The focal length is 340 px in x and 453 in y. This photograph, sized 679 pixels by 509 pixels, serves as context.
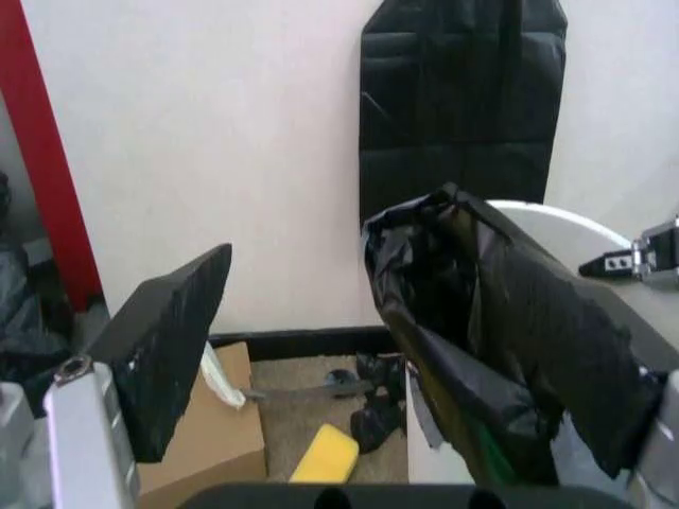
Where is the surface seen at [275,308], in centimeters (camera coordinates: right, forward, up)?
(-12.0, 65.1, -7.2)

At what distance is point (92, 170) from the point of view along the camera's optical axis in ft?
1.737

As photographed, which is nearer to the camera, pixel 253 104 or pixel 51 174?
pixel 253 104

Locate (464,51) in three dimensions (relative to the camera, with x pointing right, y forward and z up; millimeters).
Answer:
(179, 488, 221)

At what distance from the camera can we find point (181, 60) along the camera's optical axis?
19.13 inches

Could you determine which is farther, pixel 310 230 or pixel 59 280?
pixel 59 280

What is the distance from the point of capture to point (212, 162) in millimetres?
541

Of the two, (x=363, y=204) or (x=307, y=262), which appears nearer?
(x=363, y=204)

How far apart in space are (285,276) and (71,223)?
1.500 feet

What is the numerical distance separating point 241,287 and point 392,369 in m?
0.312

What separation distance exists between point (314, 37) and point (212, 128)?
0.603ft

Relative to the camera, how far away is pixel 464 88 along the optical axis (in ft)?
1.658

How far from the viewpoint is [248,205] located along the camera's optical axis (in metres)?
0.572

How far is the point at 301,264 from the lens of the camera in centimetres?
62.3

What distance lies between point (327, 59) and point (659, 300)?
43.9 cm

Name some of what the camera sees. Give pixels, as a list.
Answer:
- bag (499, 318)

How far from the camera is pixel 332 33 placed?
1.602 ft

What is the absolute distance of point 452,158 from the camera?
0.538 metres
